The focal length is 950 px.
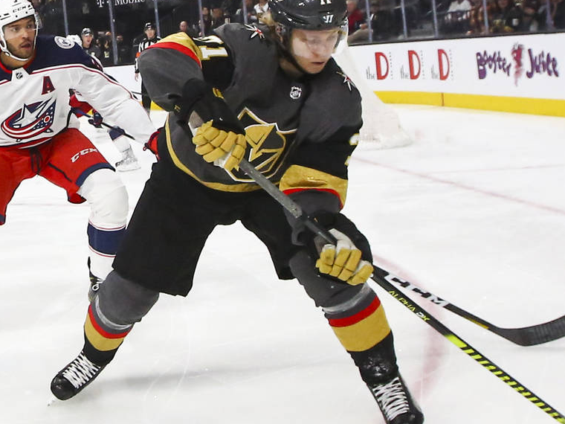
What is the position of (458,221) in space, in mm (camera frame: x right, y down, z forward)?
(816, 43, 4433)

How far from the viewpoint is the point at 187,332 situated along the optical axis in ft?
10.0

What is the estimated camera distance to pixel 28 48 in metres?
3.10

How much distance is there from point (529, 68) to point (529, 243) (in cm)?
484

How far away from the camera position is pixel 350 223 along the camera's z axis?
2.09 meters

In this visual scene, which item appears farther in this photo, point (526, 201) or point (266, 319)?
point (526, 201)

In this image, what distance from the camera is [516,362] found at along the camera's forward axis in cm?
258

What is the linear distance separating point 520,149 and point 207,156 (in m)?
4.92

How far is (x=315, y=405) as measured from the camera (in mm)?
2399

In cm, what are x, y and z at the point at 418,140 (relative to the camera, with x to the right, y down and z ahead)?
(106, -55, 744)

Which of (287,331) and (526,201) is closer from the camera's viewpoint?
(287,331)

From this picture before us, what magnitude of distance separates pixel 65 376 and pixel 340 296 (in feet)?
2.63

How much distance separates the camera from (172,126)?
226cm

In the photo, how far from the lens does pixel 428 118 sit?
29.2ft

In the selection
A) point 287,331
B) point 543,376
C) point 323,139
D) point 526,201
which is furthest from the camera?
point 526,201

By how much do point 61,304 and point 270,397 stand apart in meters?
1.32

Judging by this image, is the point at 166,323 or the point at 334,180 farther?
the point at 166,323

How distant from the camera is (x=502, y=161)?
6.08 metres

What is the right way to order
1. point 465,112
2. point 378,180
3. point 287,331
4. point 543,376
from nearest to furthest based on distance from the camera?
point 543,376, point 287,331, point 378,180, point 465,112

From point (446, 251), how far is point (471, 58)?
5738 millimetres

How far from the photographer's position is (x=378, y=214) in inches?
187

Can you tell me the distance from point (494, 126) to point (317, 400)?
19.0 ft

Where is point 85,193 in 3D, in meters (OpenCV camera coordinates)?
(-0.68, -0.07, 3.30)
